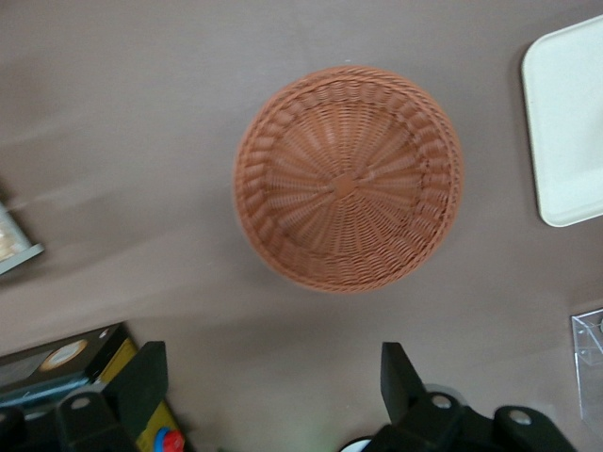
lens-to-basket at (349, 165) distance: 0.498 m
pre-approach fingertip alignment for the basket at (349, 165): right: 0.075 m; up: 0.085 m
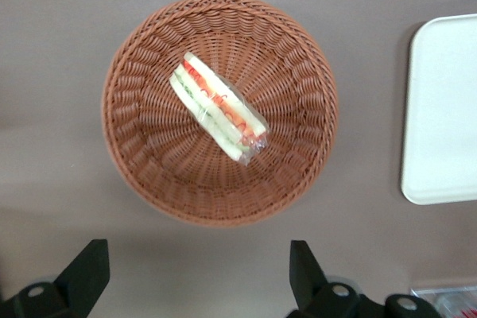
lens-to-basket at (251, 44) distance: 0.397 m
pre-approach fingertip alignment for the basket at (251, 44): right: 0.048 m; up: 0.142 m
